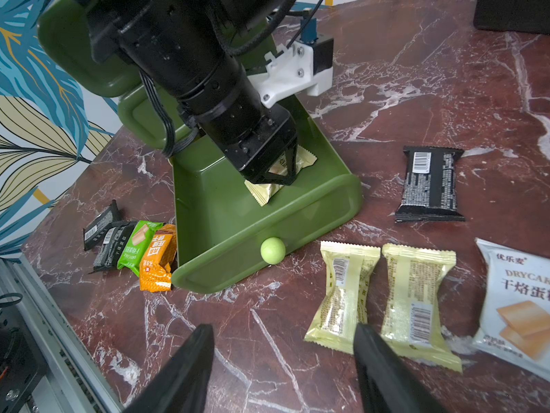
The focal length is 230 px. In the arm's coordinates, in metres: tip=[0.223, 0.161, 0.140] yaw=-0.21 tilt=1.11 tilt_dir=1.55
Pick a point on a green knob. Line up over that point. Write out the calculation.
Green knob: at (272, 250)
Spot straight below the gripper: (338, 359)
Offset right in the picture ~ -0.043 m
Offset up in the picture ~ 0.078 m
Picture right, in the arm's axes = (cos(yaw), sin(yaw)) = (cos(-0.21), sin(-0.21)) = (0.978, -0.208)
Picture up, in the arm's axes = (-sin(yaw), cos(yaw)) = (0.208, 0.978)
Move = offset right * picture right + offset up * picture up = -0.043 * (0.978, -0.208) + 0.078 * (0.208, 0.978) = (-0.026, 0.085) m
New position = tip + move = (0.223, 0.161) + (-0.026, 0.085) = (0.197, 0.246) m
Distance to move = sqrt((-0.026)**2 + 0.085**2) = 0.089 m
Lined up to begin with (within 0.02 m)? 0.089 >= 0.02, so no
